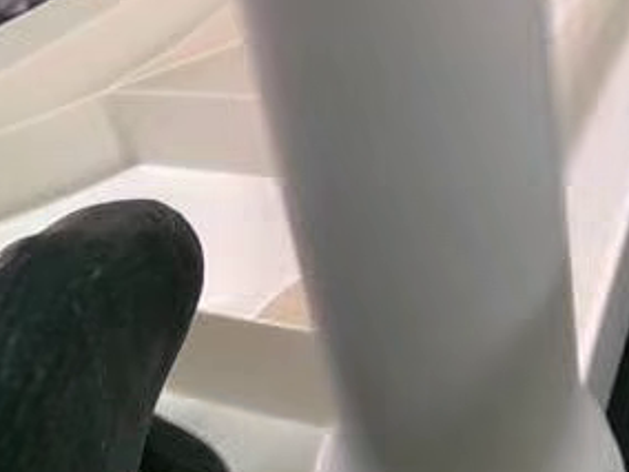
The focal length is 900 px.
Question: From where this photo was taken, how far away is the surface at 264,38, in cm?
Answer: Depth: 8.7 cm.

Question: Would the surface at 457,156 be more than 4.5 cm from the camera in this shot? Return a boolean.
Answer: true

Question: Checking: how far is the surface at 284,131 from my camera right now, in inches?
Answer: Estimated at 3.6 in.

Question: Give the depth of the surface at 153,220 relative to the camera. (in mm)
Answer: It's roughly 93 mm from the lens.

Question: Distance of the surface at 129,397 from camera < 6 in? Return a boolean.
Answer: true

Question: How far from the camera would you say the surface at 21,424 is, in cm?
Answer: I'd say 6.6 cm.

